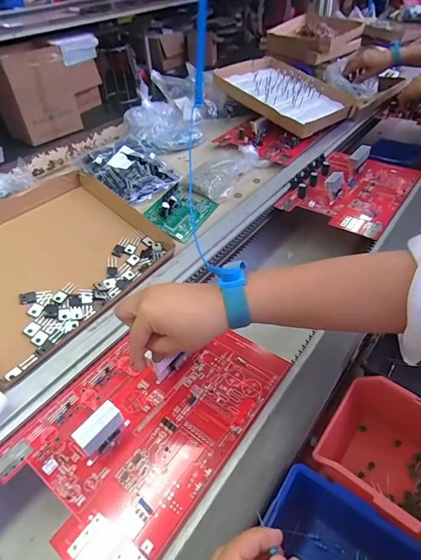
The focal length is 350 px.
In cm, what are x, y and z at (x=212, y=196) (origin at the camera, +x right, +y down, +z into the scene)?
(0.3, -16.7, 70.6)

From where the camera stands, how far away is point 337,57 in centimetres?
120.7

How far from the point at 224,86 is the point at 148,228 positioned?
0.551 meters

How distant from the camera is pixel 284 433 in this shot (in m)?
0.365

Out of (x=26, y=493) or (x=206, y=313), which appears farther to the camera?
(x=26, y=493)

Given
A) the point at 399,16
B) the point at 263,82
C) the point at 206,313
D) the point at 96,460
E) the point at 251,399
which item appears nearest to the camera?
the point at 206,313

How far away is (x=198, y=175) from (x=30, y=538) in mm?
632

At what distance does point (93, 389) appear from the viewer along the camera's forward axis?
1.369ft

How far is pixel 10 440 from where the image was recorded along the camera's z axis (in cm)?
37.9

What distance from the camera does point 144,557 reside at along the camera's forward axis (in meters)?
0.299

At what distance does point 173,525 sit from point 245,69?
107.9 centimetres

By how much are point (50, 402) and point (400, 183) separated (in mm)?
736

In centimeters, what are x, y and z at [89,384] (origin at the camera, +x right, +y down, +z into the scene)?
(-14.4, 12.5, 42.2)

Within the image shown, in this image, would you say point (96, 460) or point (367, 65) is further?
point (367, 65)

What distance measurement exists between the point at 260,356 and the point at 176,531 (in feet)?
0.664

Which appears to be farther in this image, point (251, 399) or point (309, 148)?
point (309, 148)

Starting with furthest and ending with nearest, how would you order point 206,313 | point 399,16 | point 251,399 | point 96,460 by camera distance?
point 399,16
point 251,399
point 96,460
point 206,313

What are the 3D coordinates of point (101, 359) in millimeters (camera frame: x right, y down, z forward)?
(-138, 101, 450)

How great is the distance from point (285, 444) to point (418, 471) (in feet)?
0.499

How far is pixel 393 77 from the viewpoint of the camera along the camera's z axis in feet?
3.598

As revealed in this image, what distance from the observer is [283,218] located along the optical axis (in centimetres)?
70.4

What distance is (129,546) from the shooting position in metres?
0.305

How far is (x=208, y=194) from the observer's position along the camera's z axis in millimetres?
706
